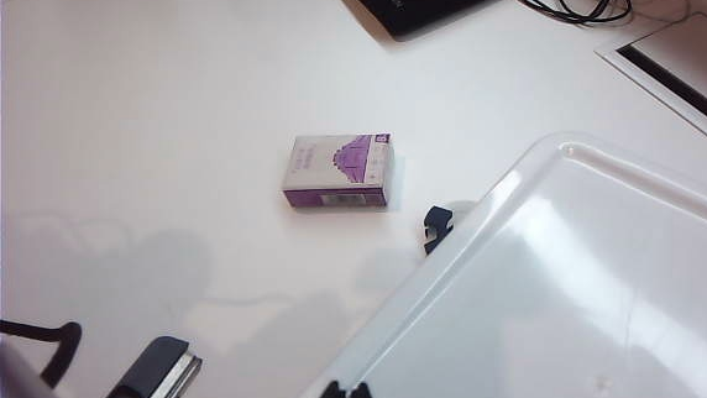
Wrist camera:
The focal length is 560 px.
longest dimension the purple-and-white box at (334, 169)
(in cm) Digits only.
7.6
